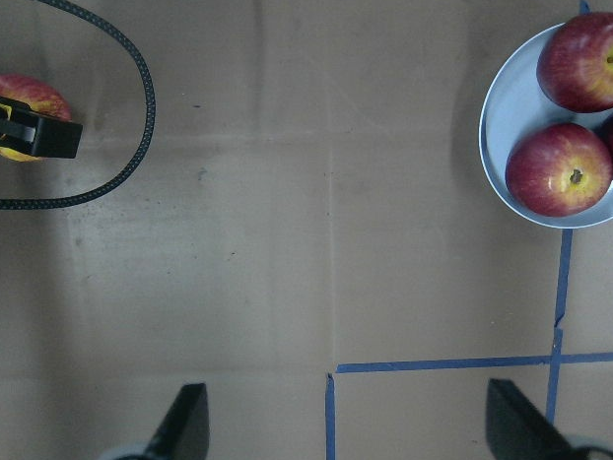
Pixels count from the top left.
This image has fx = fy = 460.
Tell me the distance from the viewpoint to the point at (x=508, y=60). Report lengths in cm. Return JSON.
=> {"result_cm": 39.3}
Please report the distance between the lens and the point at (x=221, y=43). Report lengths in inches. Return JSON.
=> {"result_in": 16.0}
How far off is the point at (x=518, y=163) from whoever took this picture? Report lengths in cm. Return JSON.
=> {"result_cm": 39.1}
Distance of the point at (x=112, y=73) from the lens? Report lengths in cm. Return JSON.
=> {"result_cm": 41.1}
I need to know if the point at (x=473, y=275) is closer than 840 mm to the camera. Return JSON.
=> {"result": true}
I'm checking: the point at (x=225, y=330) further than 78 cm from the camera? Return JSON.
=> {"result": false}
